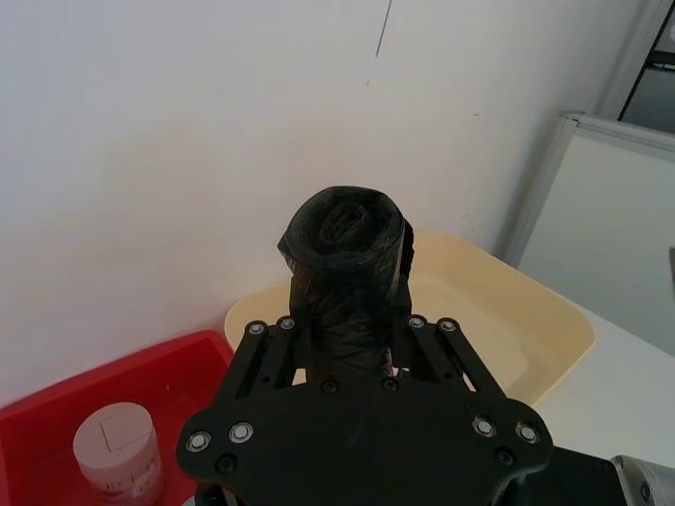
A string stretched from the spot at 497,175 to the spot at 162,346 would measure 59 centimetres.
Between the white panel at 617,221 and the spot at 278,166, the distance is 61 centimetres.
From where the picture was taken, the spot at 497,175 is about 71 centimetres away.
